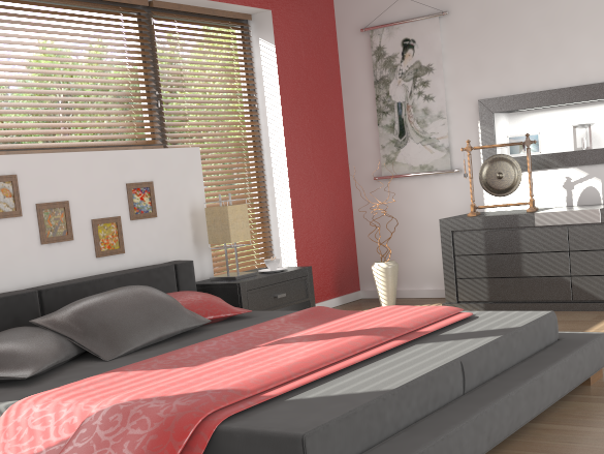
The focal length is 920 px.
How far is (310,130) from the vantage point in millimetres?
6617

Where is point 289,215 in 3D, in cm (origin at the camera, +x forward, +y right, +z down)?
(639, -9, -8)

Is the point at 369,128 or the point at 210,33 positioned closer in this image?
the point at 210,33

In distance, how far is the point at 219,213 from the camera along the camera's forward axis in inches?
206

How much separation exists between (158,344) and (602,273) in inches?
112

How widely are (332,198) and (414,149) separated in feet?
2.28

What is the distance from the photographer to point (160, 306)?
4035mm

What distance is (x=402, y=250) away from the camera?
6.82m

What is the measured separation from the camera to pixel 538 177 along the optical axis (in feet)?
20.2

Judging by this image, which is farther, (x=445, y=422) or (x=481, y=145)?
(x=481, y=145)

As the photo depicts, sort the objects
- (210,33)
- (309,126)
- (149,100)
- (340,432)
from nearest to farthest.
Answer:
(340,432)
(149,100)
(210,33)
(309,126)

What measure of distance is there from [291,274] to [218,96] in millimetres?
1400

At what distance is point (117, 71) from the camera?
544 cm

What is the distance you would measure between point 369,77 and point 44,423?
4604 mm

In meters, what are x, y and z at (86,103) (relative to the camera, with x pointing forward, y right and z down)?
(5.17, -1.20, -0.68)

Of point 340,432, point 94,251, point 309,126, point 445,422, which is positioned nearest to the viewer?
point 340,432

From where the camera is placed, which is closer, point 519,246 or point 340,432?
point 340,432

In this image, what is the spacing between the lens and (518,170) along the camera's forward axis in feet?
19.4

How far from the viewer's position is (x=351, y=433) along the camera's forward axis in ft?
8.04

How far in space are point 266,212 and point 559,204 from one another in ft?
6.53

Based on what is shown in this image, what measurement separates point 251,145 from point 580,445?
12.5 feet

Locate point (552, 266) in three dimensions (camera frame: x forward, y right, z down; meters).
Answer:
(5.59, 1.54, 0.24)

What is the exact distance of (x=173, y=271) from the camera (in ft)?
16.3
